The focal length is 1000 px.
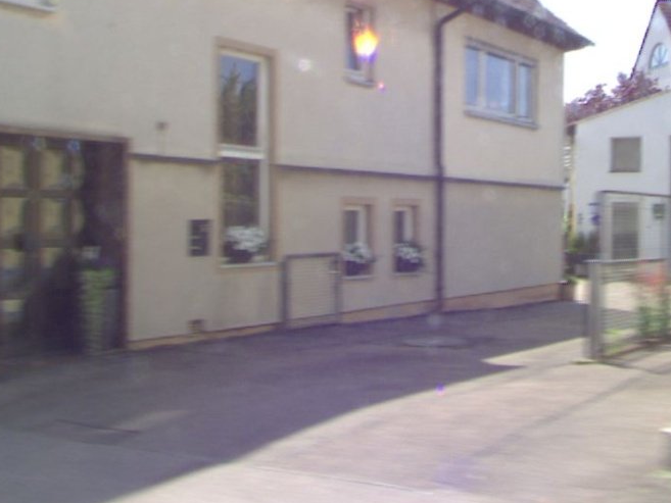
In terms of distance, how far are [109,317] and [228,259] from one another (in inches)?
80.9

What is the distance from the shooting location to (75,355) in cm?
1017

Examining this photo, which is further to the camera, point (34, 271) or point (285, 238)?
point (285, 238)

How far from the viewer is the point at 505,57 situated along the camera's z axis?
1760cm

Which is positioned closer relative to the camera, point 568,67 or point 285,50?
point 285,50

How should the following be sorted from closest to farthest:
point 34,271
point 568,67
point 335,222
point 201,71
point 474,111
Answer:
1. point 34,271
2. point 201,71
3. point 335,222
4. point 474,111
5. point 568,67

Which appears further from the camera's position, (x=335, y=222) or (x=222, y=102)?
(x=335, y=222)

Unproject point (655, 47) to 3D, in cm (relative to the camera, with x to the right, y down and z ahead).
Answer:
(1702, -1043, 5203)

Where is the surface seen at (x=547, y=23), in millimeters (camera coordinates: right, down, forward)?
(3825, -3930, 17692)

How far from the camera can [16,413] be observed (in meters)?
8.10

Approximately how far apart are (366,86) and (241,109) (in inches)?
71.8

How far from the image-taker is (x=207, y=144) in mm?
11458

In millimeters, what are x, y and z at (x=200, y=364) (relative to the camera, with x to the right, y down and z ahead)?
(-1317, 1066, 10013)

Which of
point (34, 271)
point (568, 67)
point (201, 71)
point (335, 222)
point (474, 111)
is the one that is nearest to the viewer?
point (34, 271)

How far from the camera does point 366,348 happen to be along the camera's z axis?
37.8 ft

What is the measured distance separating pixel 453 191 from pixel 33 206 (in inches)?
310

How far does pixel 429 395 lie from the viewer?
8396 mm

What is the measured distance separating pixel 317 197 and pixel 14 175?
3677 mm

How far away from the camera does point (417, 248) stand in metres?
15.3

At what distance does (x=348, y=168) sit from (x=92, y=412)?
6553 mm

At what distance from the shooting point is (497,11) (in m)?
16.4

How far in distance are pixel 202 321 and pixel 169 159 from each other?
6.02ft

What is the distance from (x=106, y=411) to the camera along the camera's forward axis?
26.1ft
